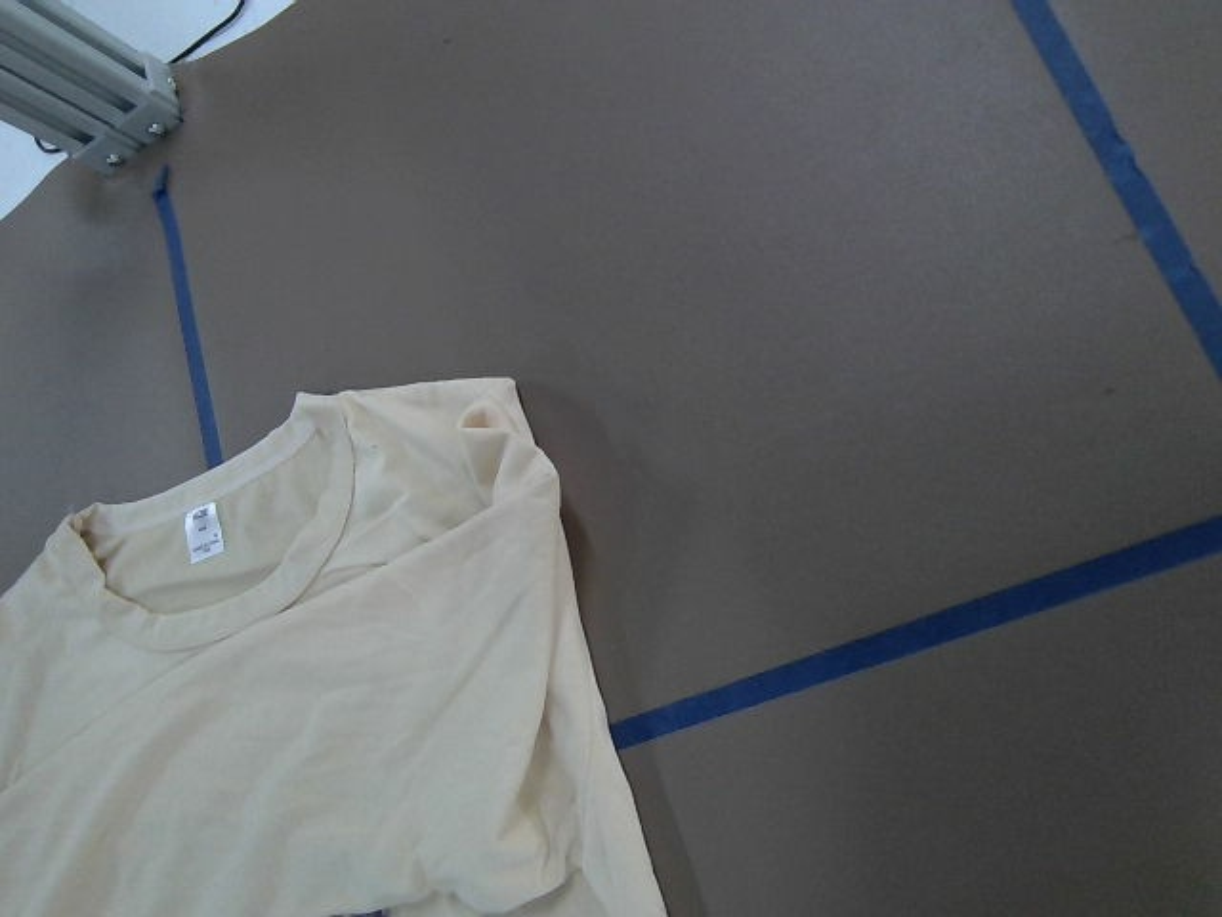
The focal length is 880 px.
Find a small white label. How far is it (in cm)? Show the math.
Pixel: (205, 543)
Edges: (198, 509), (208, 556)
Span in the image = sqrt((208 - 198)**2 + (556 - 509)**2) = 48 px
True span ~ 2.4 cm
Depth = focal length * true span / span in the image = 880 * 2.4 / 48 = 44.0 cm
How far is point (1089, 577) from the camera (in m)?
0.274
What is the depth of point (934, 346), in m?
0.304
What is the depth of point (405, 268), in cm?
40.5
